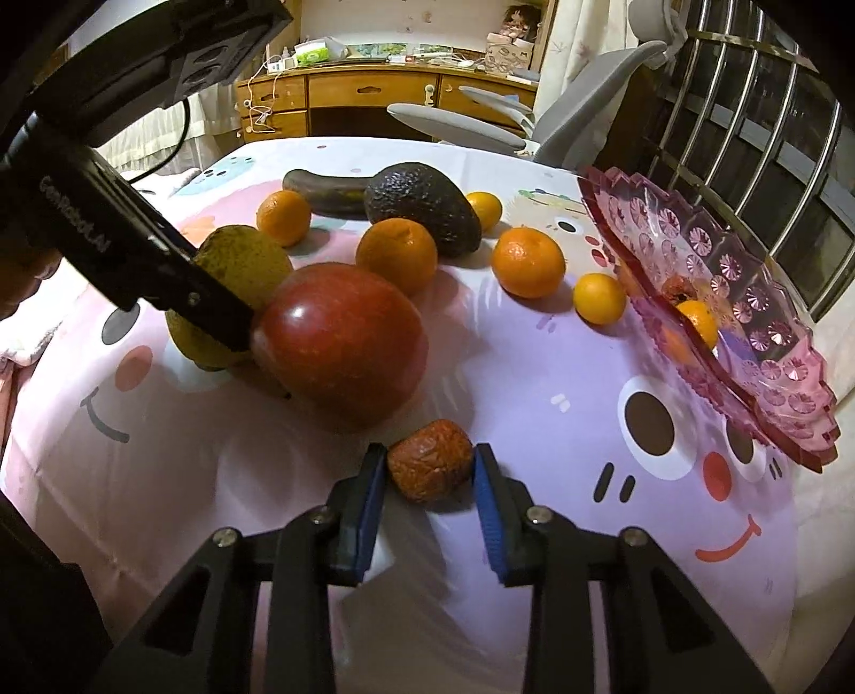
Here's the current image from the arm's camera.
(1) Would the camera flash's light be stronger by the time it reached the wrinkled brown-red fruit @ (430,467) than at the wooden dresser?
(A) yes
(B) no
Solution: A
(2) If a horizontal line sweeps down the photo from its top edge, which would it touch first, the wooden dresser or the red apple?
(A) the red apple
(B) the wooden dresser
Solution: B
